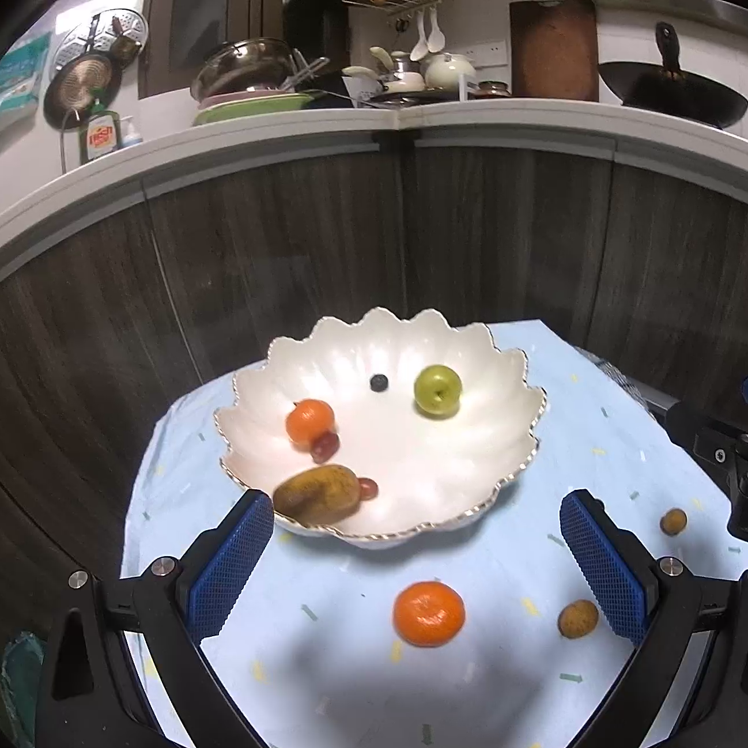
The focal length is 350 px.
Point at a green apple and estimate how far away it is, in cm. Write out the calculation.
Position in the image: (438, 386)
Edges: (437, 365), (437, 416)
Size in pixels = 416 - 365 = 51 px
True size ~ 4.9 cm
Distance from the camera = focal length * true size / size in pixels = 350 * 4.9 / 51 = 33.6 cm
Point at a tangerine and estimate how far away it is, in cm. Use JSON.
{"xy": [428, 612], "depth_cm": 18.2}
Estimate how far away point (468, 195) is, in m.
0.509
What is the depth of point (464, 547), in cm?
24.9
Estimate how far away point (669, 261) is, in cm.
34.7
